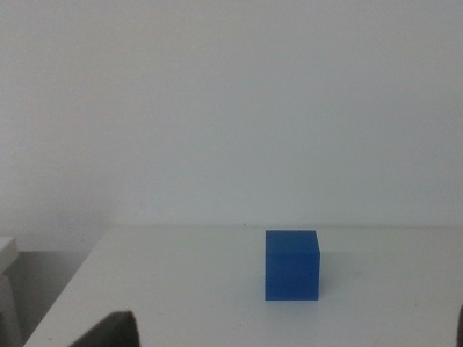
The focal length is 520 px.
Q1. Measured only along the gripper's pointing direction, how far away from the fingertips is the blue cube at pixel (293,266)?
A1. 12.8 in

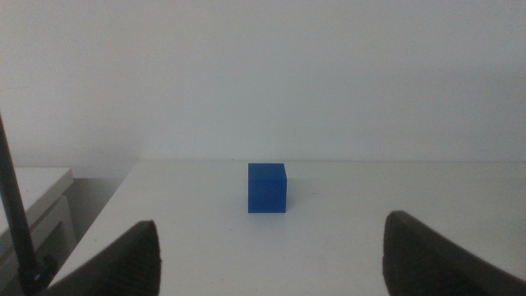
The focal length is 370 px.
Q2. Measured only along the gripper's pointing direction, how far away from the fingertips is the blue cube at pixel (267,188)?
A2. 12.8 in

